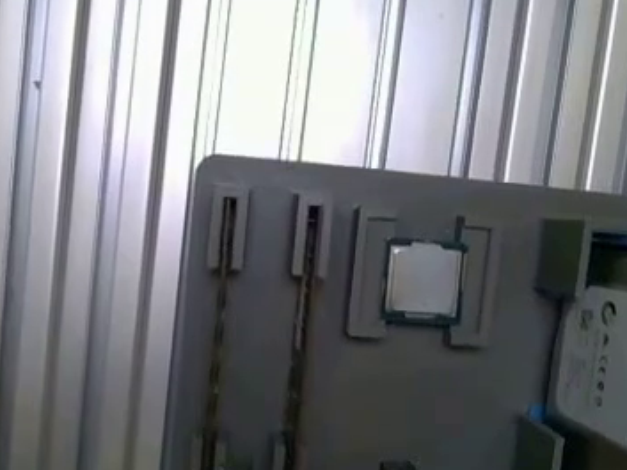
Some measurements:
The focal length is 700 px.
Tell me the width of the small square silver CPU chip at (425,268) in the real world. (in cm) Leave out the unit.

3.2

